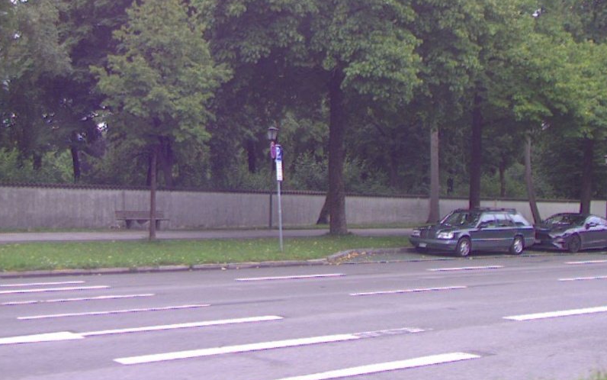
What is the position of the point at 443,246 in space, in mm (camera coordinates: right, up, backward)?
(4433, -1801, -26214)

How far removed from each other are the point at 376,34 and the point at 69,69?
15.2 meters

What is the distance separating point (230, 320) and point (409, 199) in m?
38.8

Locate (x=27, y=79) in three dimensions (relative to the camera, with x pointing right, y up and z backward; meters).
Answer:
(-12.52, 4.88, -32.62)

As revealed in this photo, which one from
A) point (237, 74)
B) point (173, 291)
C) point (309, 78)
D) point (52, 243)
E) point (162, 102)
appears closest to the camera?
point (173, 291)

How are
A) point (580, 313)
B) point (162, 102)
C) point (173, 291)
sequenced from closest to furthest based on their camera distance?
1. point (580, 313)
2. point (173, 291)
3. point (162, 102)

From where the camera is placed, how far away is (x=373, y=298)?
1144 centimetres

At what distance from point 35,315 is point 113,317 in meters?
0.98

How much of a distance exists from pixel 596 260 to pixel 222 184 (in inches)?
777

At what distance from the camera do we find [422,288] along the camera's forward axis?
1311cm

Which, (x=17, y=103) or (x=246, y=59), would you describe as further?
(x=17, y=103)

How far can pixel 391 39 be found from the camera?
76.8 feet

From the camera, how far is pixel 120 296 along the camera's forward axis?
10.9 m

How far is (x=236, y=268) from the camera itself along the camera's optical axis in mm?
16426

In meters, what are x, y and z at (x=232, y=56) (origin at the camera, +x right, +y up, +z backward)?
(-2.27, 4.02, -23.70)

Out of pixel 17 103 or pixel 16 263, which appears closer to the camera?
pixel 16 263

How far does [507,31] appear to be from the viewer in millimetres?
27683

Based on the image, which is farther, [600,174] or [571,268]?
[600,174]

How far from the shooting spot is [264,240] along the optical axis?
2224 centimetres

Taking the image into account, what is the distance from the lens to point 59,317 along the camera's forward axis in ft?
27.8

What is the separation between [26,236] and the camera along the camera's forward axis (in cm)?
1983

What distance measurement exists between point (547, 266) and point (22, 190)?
2033cm

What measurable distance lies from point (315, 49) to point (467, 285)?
1430cm
